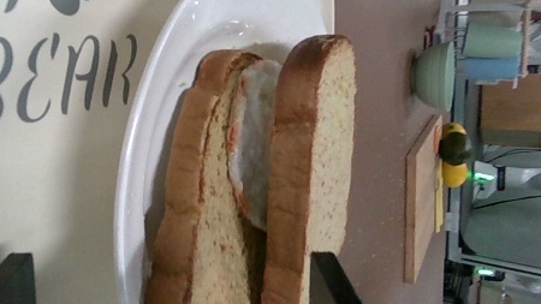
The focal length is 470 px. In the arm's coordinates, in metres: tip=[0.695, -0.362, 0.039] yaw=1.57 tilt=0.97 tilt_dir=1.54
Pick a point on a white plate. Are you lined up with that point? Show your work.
White plate: pixel (251, 3)
Where the gripper would land if lowered straight down: (134, 248)
Error right in the image ≈ 0.101 m
Error up in the image ≈ 0.096 m
Image right, in the arm's axes = (cos(yaw), sin(yaw)) = (cos(1.57), sin(1.57)) = (0.001, 1.000)
Image up, in the arm's axes = (-sin(yaw), cos(yaw)) = (-1.000, 0.001)
Move = error right · image right + error up · image up = 0.101 · (0.001, 1.000) + 0.096 · (-1.000, 0.001) = (-0.096, 0.101) m
Goal = tip + move = (0.695, -0.362) + (-0.096, 0.101) = (0.599, -0.261) m
Distance to move = √((-0.096)² + 0.101²) = 0.139 m
Lined up (within 0.02 m)? 0.139 ≥ 0.02, so no
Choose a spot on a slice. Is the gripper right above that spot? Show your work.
Slice: pixel (313, 135)
Where the gripper would land if lowered straight down: (134, 248)
Error right in the image ≈ 0.071 m
Error up in the image ≈ 0.035 m
Image right, in the arm's axes = (cos(yaw), sin(yaw)) = (cos(1.57), sin(1.57)) = (0.001, 1.000)
Image up, in the arm's axes = (-sin(yaw), cos(yaw)) = (-1.000, 0.001)
Move = error right · image right + error up · image up = 0.071 · (0.001, 1.000) + 0.035 · (-1.000, 0.001) = (-0.035, 0.071) m
Goal = tip + move = (0.695, -0.362) + (-0.035, 0.071) = (0.660, -0.291) m
Distance to move = √((-0.035)² + 0.071²) = 0.079 m
Lined up (within 0.02 m)? 0.079 ≥ 0.02, so no
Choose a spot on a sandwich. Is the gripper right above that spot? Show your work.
Sandwich: pixel (260, 176)
Where the gripper would land if lowered straight down: (134, 248)
Error right in the image ≈ 0.070 m
Error up in the image ≈ 0.012 m
Image right, in the arm's axes = (cos(yaw), sin(yaw)) = (cos(1.57), sin(1.57)) = (0.001, 1.000)
Image up, in the arm's axes = (-sin(yaw), cos(yaw)) = (-1.000, 0.001)
Move = error right · image right + error up · image up = 0.070 · (0.001, 1.000) + 0.012 · (-1.000, 0.001) = (-0.012, 0.070) m
Goal = tip + move = (0.695, -0.362) + (-0.012, 0.070) = (0.683, -0.292) m
Distance to move = √((-0.012)² + 0.070²) = 0.071 m
Lined up (within 0.02 m)? 0.071 ≥ 0.02, so no
